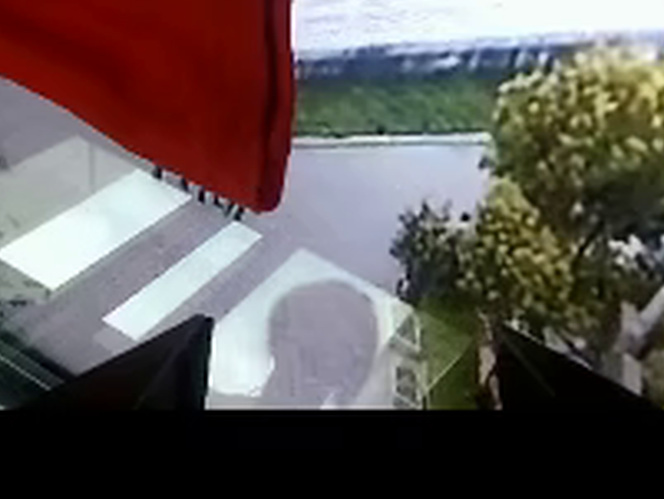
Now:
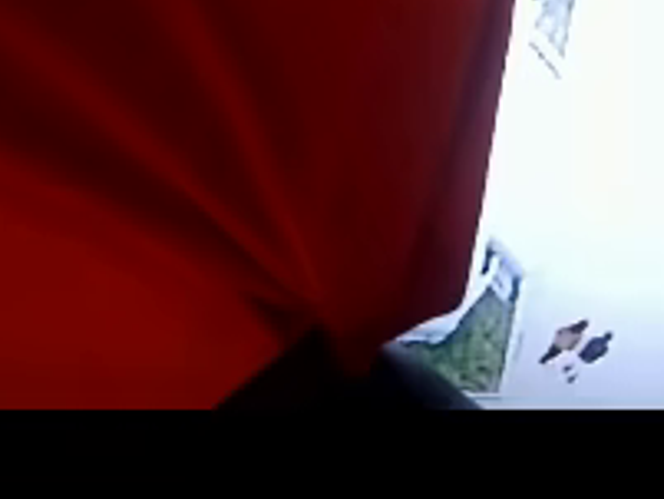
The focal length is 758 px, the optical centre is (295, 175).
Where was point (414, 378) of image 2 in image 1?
on the gripper
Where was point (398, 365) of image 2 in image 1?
on the gripper
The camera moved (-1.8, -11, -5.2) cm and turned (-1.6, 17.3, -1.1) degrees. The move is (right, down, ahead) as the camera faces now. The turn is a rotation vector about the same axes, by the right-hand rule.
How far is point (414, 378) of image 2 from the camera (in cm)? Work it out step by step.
Match in image 1: it moves with the camera, so can't triangulate
Estimated depth: about 12.8 cm
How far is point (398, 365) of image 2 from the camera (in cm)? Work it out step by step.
Match in image 1: it moves with the camera, so can't triangulate
Estimated depth: about 13.5 cm
